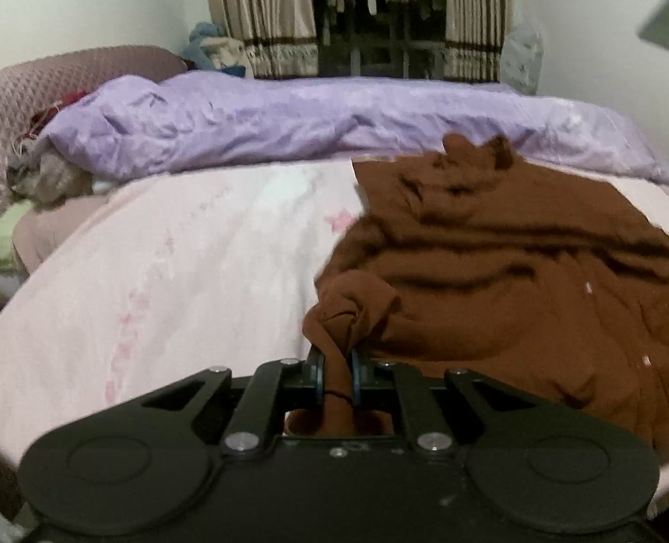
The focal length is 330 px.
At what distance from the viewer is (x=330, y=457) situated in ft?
0.186

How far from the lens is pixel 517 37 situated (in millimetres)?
1748

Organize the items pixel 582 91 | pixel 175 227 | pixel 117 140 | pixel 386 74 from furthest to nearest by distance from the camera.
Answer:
pixel 386 74
pixel 582 91
pixel 117 140
pixel 175 227

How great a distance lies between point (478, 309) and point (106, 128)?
898 millimetres

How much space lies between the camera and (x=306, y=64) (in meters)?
2.050

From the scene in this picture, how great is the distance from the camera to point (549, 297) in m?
0.239

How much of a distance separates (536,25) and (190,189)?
271.7cm

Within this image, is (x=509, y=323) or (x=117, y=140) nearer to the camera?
(x=509, y=323)

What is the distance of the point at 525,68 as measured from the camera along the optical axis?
1806 mm

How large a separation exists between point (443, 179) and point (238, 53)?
229.3 centimetres

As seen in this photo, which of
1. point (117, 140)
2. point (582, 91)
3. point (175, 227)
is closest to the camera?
point (175, 227)

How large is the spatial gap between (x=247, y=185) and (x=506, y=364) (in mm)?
462

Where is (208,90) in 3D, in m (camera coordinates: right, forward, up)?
(-0.563, 1.219, 0.798)

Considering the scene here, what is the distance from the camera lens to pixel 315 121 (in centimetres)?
63.1

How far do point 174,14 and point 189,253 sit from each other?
2581 mm

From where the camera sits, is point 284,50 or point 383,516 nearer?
point 383,516

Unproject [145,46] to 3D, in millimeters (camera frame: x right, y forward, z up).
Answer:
(-1130, 1363, 1323)

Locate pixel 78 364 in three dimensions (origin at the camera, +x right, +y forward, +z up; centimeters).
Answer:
(-24.4, 23.3, -8.9)

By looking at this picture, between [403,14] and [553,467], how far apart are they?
349.5 centimetres

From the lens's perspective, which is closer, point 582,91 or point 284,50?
point 582,91

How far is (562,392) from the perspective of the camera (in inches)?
6.50

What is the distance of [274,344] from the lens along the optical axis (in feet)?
0.837

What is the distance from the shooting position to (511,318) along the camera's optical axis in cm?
22.5
